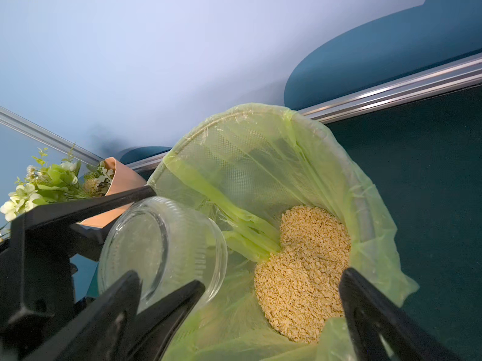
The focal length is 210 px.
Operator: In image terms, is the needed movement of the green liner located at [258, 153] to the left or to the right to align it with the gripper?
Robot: left
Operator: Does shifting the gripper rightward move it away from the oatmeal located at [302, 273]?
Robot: no
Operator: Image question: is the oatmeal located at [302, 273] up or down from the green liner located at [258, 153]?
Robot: down
